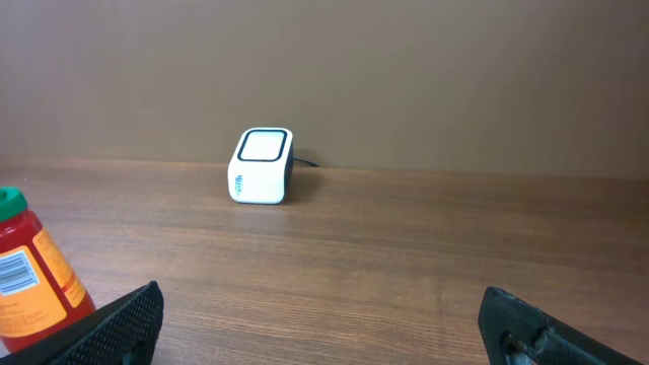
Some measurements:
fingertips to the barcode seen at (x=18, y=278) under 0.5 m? yes
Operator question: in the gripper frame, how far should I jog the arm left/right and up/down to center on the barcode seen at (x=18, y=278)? left by 0.219 m, then down by 0.090 m
